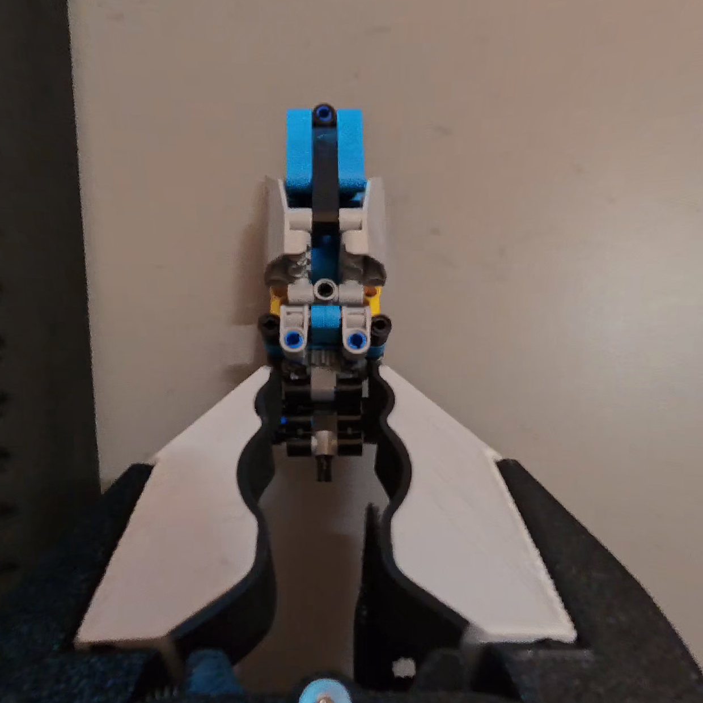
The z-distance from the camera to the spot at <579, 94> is 189mm.
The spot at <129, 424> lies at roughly 182mm from the camera.
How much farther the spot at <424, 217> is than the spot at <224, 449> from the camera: 93mm.
